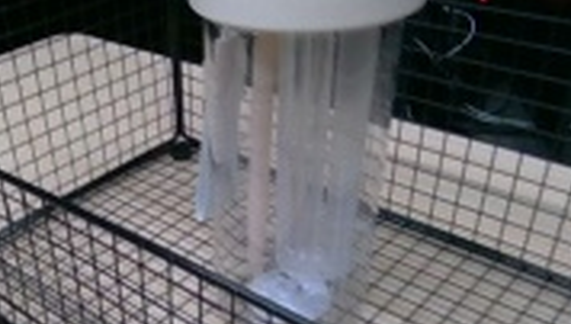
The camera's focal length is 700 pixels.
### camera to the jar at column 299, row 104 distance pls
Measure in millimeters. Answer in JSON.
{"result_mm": 258}

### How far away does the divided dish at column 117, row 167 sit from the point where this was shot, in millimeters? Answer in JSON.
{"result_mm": null}

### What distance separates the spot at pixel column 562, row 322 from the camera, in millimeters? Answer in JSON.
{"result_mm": 346}

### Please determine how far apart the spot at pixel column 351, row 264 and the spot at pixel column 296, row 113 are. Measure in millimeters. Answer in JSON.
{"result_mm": 76}

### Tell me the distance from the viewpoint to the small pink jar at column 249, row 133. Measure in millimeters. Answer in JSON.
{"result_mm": null}

